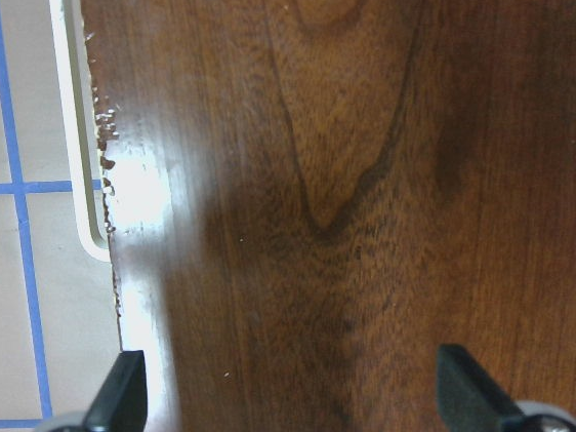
Work out how far the gripper fingertips are from the whitish handle at pixel (74, 123). Round it.
21 centimeters
